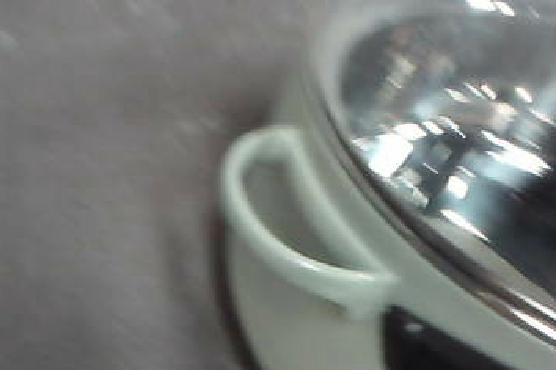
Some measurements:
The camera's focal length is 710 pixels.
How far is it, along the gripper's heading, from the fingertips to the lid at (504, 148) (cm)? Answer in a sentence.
Only counting the approach direction, the lid at (504, 148) is forward of the fingertip plane by 25.3 centimeters.
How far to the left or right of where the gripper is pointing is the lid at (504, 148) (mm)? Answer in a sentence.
To line the gripper up with the lid at (504, 148), it needs to move 171 millimeters to the right.
